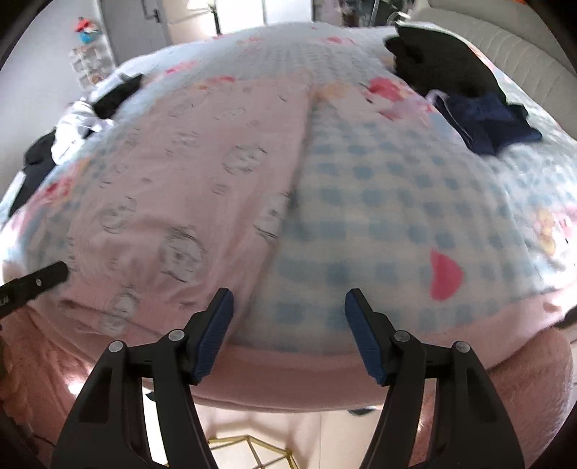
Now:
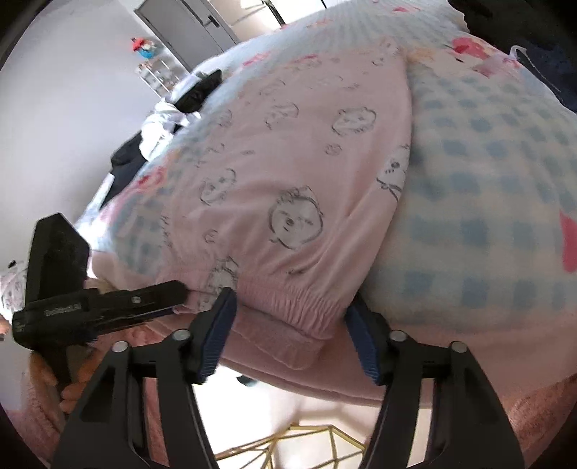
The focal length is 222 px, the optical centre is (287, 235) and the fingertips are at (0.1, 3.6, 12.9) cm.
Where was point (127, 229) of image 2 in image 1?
[36, 242]
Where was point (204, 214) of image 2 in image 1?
[105, 242]
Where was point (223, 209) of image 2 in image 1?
[122, 238]
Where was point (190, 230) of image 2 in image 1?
[94, 255]
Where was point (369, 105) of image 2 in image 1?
[263, 145]
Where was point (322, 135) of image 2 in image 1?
[214, 172]
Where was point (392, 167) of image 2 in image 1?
[268, 213]
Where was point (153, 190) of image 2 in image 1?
[60, 204]
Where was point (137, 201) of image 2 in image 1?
[45, 214]
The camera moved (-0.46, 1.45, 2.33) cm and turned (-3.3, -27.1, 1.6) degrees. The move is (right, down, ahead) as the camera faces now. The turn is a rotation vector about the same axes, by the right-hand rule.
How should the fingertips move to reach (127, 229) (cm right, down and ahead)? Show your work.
Match in image 1: (36, 242)
Lens distortion: too large to triangulate
Depth ≈ 24.0 cm
Right of the camera ≈ -21.3 cm
Down from the camera ≈ -0.8 cm
Offset = (right, down, depth) − fingertips = (-21.3, -0.8, 24.0) − (0.1, 3.6, 12.9) = (-21.4, -4.4, 11.1) cm
Between the fingers? no
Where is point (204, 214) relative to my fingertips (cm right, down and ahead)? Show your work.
Match in image 1: (105, 242)
Lens distortion: too large to triangulate
Depth ≈ 16.3 cm
Right of the camera ≈ -6.4 cm
Down from the camera ≈ -1.6 cm
Offset = (right, down, depth) − fingertips = (-6.4, -1.6, 16.3) − (0.1, 3.6, 12.9) = (-6.5, -5.2, 3.4) cm
Between the fingers? no
